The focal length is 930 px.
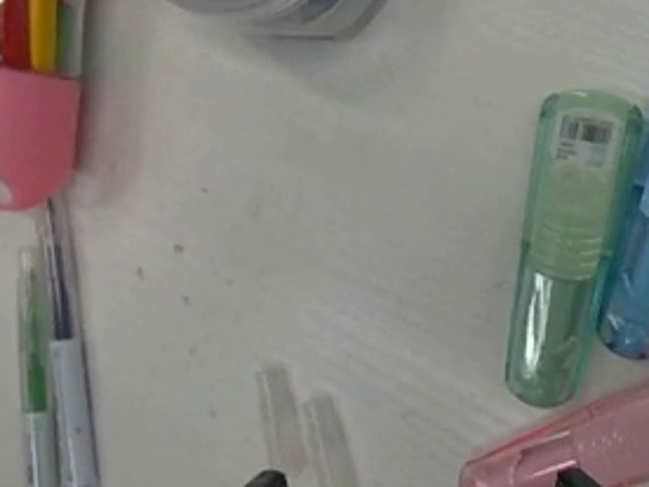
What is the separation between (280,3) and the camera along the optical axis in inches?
9.06

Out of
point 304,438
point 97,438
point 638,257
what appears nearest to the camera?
point 638,257

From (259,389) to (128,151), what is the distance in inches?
3.31

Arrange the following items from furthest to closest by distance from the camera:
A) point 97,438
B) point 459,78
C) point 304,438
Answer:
point 97,438 > point 304,438 > point 459,78

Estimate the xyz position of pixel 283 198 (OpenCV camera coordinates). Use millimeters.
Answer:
(-12, -13, 283)

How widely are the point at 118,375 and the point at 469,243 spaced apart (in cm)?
12.3

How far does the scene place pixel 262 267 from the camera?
0.938 ft

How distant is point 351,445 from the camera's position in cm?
27.8

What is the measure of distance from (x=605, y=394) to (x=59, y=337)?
174 mm

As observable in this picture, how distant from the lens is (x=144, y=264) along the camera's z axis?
0.300m

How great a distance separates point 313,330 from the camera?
0.281 metres

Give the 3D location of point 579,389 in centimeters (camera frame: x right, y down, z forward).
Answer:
(7.1, 4.0, 25.0)

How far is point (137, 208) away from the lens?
300 millimetres

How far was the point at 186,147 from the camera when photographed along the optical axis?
293 millimetres

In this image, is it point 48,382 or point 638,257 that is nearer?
point 638,257

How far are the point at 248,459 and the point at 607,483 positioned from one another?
11.3cm

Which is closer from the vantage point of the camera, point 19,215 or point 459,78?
point 459,78

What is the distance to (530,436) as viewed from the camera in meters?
0.250

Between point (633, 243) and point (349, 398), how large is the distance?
0.096 meters

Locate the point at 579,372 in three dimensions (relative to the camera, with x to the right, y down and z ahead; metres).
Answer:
(0.070, 0.035, 0.247)

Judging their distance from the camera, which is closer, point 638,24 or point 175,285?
point 638,24

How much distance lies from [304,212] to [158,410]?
0.081 m

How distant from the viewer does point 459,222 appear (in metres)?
0.264
